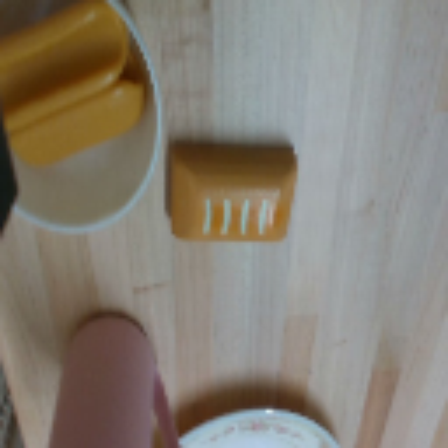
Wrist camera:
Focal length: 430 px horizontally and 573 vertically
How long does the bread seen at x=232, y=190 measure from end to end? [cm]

I make the bread seen at x=232, y=190 about 8.9 centimeters.

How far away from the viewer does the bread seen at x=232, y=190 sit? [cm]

I'd estimate 31.0 centimeters.

